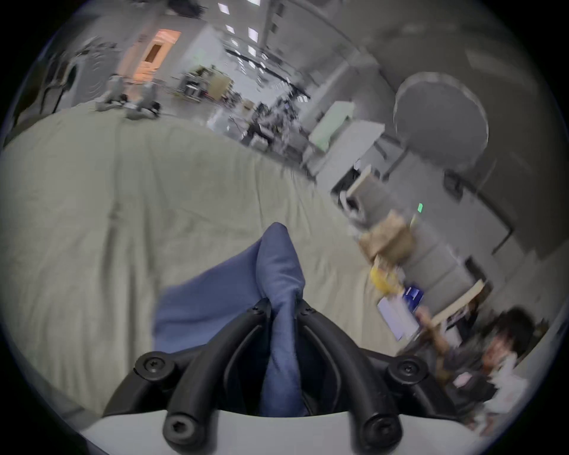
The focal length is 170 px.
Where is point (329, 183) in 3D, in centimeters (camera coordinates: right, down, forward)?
(85.4, -84.7, 306.3)

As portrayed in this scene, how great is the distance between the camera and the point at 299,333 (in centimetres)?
7.7

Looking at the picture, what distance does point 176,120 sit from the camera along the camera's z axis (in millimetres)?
648

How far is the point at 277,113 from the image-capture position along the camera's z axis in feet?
10.884

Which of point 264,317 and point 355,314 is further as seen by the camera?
point 355,314

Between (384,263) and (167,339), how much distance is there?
0.830 meters

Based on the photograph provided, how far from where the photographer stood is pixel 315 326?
0.234 feet

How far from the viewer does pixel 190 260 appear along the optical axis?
0.242m

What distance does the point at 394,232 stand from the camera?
64.3cm

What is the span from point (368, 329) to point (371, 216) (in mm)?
883

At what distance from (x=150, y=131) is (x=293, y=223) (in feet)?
2.140

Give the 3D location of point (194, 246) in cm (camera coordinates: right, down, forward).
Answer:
(-15.9, 3.1, 26.8)

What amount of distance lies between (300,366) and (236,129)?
174.71 inches

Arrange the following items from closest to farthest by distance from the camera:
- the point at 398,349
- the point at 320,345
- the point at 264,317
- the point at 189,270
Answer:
the point at 320,345, the point at 264,317, the point at 189,270, the point at 398,349

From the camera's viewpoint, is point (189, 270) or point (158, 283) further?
point (189, 270)

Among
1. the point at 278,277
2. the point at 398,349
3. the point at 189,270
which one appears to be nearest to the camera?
the point at 278,277

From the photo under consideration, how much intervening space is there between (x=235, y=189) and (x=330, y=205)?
69.5cm

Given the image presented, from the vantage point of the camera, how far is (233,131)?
324.8 centimetres

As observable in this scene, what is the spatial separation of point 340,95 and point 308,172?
3694mm

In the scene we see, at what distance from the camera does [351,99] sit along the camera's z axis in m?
4.752

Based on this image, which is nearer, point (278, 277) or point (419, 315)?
point (278, 277)

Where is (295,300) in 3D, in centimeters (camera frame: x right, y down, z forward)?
(0.6, 4.2, 9.2)

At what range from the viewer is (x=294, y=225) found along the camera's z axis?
55.0 cm
